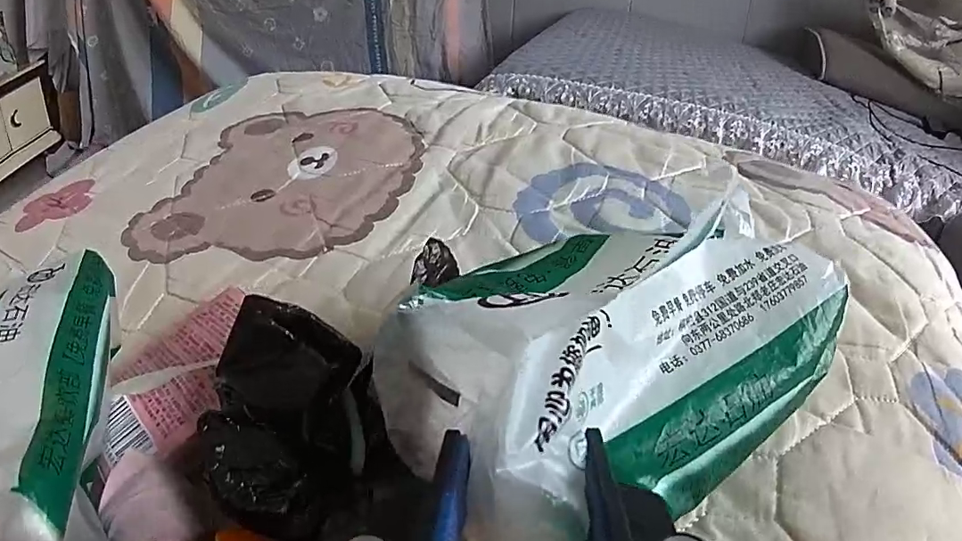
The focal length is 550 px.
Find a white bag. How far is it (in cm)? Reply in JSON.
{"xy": [685, 348], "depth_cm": 12.9}
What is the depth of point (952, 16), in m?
1.090
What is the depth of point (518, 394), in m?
0.112
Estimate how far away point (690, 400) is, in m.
0.127
